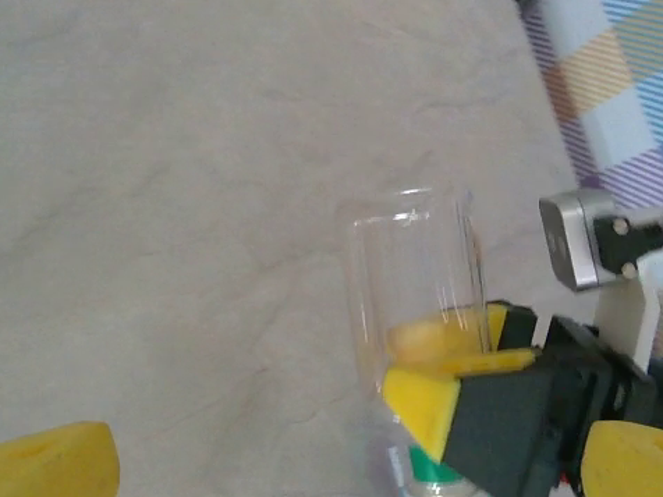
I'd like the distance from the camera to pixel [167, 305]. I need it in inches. 15.8in
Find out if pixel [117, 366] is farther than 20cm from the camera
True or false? true
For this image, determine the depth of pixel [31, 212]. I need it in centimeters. 37.5cm
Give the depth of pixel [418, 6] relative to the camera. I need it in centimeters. 64.2cm
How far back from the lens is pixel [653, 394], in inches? 7.8in
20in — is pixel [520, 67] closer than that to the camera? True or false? false
